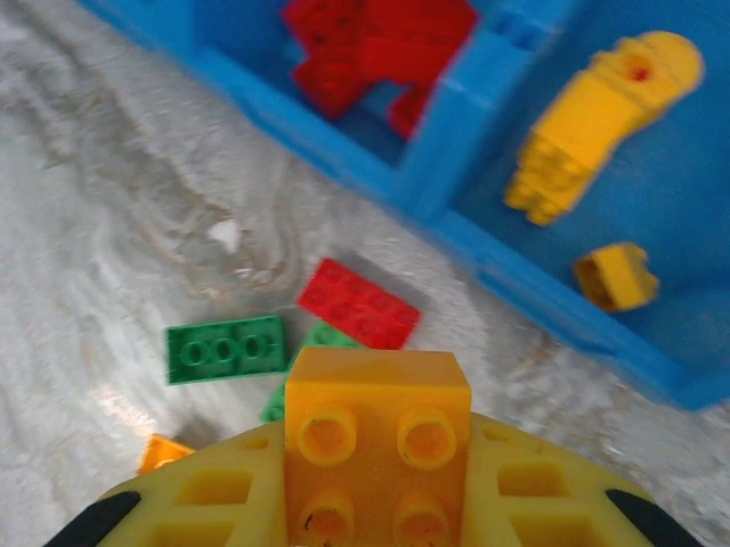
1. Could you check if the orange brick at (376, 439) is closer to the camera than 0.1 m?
yes
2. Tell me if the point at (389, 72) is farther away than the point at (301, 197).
no
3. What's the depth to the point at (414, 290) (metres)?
0.26
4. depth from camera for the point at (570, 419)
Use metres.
0.24
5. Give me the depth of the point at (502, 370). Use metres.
0.25
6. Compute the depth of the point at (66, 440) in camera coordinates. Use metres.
0.26
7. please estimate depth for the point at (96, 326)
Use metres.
0.27
